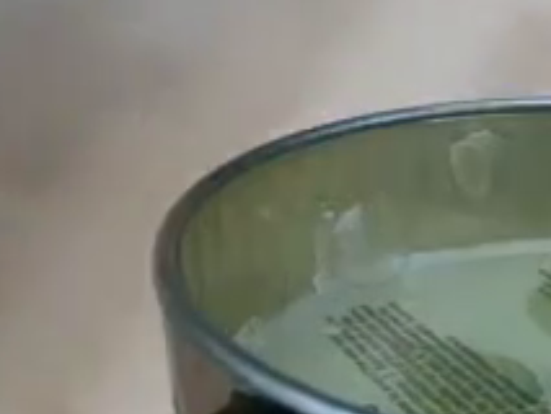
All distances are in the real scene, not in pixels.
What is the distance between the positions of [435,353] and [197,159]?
0.781ft

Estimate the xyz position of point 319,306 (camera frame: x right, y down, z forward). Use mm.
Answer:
(6, 13, 111)

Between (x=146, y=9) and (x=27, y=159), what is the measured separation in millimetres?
80

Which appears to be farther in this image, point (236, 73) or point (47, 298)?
point (236, 73)

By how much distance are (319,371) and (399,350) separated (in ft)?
0.03

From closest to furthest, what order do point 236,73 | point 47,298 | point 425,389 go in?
point 425,389 < point 47,298 < point 236,73

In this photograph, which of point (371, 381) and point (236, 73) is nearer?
point (371, 381)

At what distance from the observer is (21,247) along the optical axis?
0.32m

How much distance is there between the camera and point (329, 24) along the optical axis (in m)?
0.36

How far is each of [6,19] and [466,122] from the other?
0.29m

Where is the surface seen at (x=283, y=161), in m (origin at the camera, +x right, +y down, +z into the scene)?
(0.001, -0.006, 0.108)

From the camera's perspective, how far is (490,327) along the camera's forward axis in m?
0.11

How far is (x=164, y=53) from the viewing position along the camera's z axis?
0.36 m

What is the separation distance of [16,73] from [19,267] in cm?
8.3

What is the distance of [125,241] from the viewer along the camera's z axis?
1.046 ft

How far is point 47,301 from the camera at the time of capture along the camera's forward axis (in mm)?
310

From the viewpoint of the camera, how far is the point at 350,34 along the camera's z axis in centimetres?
35.7

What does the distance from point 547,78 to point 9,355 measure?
0.23 metres

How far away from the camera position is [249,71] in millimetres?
351

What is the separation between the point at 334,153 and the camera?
0.369 ft

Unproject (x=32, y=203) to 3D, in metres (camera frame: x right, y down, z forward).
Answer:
(-0.083, -0.001, 0.329)

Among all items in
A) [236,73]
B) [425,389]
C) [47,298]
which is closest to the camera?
[425,389]
